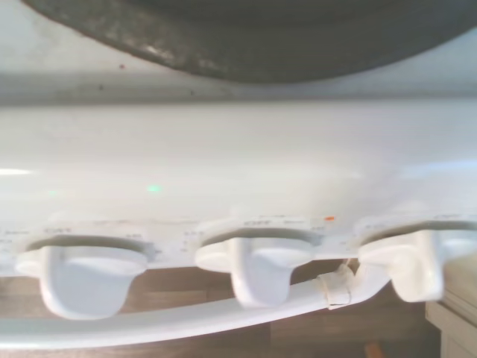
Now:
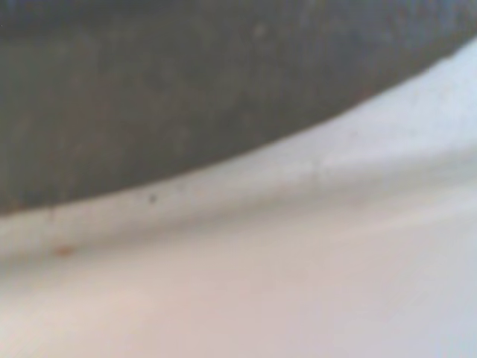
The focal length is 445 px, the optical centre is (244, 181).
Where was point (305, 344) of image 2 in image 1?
[342, 142]
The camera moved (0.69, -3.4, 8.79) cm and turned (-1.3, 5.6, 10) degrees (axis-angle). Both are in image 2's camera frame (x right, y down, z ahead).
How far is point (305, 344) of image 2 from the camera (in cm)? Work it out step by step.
Same point in image 1: (342, 142)
Lens distortion: small
With the camera's turn undone = (342, 142) rotated by (1.3, -5.6, -10) degrees = (289, 120)
Shift in y = 120 − 344 = -224 px
Pixels from centre = 120 − 181 = -61 px
Depth = (focal length × move down − pixels from centre × move ahead) ÷ shift = (445 × (-3.4) − (-61) × 8.79) ÷ (-224) = (-1513 − (-536.19)) ÷ (-224) = -976.81 ÷ (-224) = 4.4 cm
